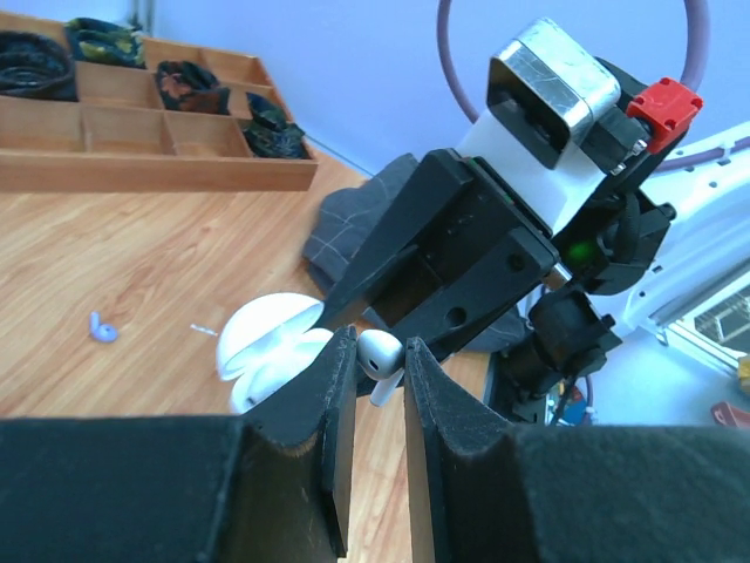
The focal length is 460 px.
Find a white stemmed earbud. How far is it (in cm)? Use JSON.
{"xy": [383, 360], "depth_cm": 14.0}
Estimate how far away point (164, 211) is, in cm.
51.1
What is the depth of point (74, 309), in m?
0.400
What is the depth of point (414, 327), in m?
0.193
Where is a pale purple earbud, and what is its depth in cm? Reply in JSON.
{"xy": [103, 327], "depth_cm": 39.2}
